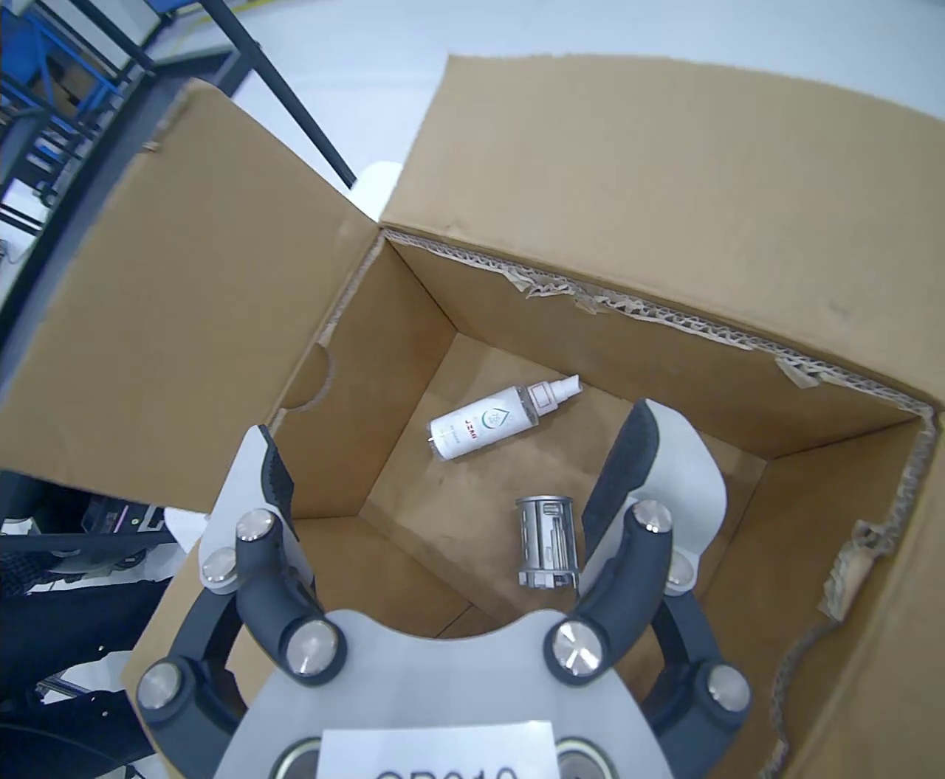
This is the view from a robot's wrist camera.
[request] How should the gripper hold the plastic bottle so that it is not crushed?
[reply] Gently, around its body
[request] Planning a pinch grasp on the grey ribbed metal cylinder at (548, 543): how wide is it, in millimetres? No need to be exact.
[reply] Looks like 38 mm.
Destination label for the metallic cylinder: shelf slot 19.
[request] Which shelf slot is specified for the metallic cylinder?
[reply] Shelf slot 19
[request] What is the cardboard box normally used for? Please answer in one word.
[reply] Storage
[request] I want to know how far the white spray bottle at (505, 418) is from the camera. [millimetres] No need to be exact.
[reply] Estimated at 301 mm.
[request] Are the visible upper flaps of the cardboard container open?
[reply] Yes, the visible flaps are folded outward.
